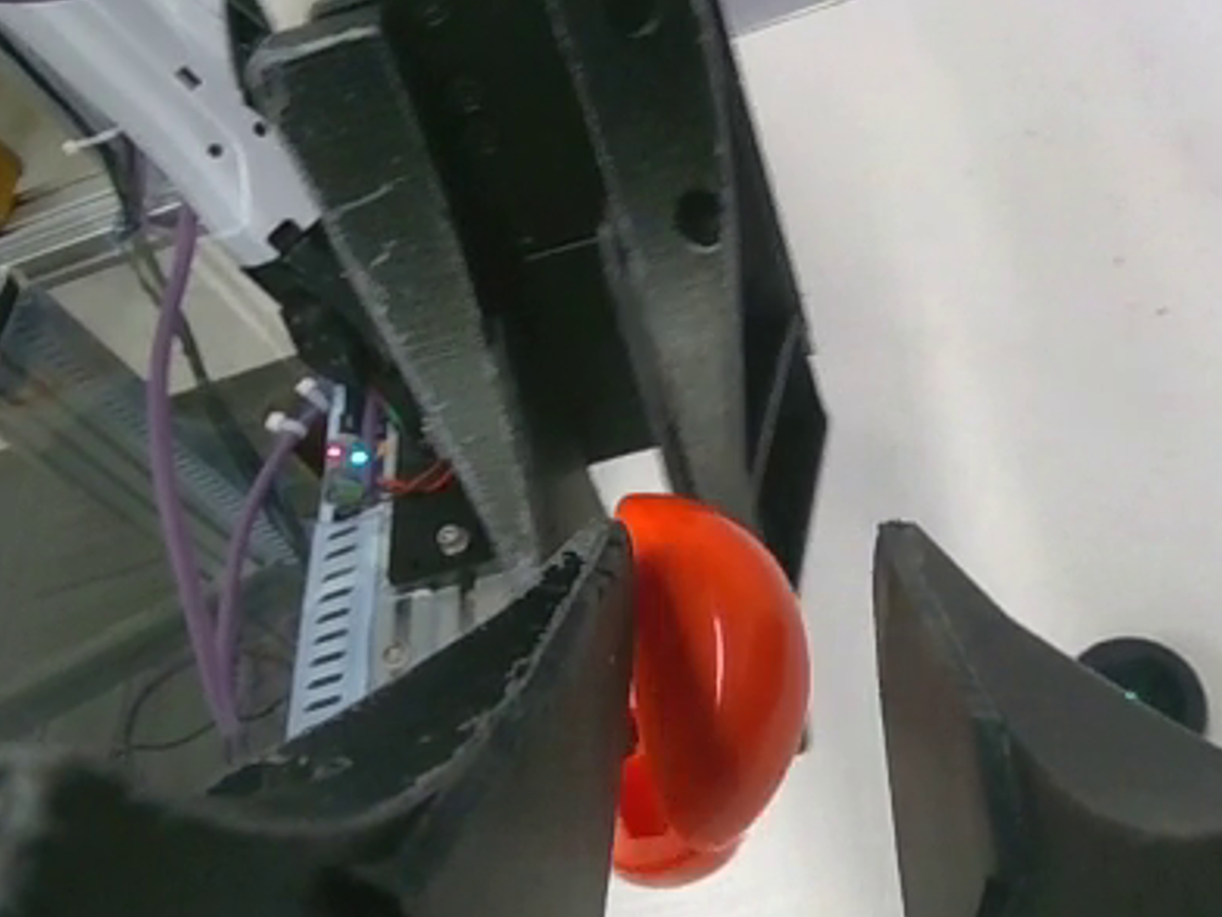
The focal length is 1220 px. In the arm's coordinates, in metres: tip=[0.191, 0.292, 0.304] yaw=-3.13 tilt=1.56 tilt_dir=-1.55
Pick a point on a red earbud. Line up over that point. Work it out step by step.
Red earbud: pixel (718, 665)
Spot straight below the gripper: (765, 560)
Gap right in the image ≈ -0.006 m
Gap up in the image ≈ -0.013 m
Image right, in the arm's axes = (cos(yaw), sin(yaw)) = (cos(-3.13), sin(-3.13)) = (-1.000, -0.012)
Image up, in the arm's axes = (-sin(yaw), cos(yaw)) = (0.012, -1.000)
Move = gap right · image right + gap up · image up = -0.006 · (-1.000, -0.012) + (-0.013) · (0.012, -1.000) = (0.006, 0.013) m
New position = tip + move = (0.191, 0.292) + (0.006, 0.013) = (0.197, 0.305) m
Length of the move = √(0.006² + 0.013²) = 0.014 m
Lined up before moving (within 0.02 m)? 0.014 < 0.02, so yes
